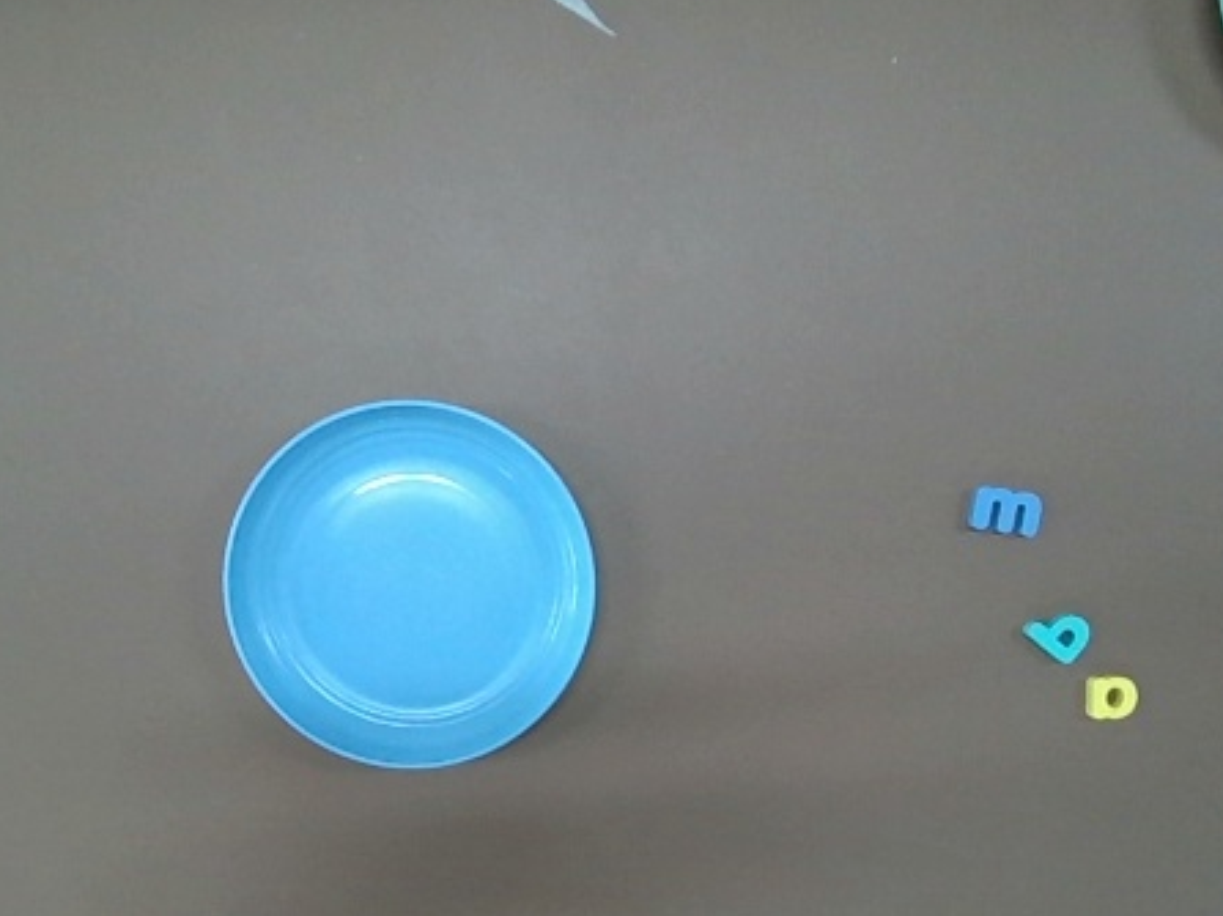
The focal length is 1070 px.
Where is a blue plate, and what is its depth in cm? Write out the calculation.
Pixel: (412, 582)
Edges: (223, 584), (593, 584)
Size in pixels = 593 - 223 = 370 px
Real size ≈ 19.8 cm
Depth = focal length × real size / size in pixels = 1070 × 19.8 / 370 = 57.3 cm
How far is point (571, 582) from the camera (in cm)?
57.4
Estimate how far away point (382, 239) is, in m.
0.570
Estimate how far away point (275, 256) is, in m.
0.572
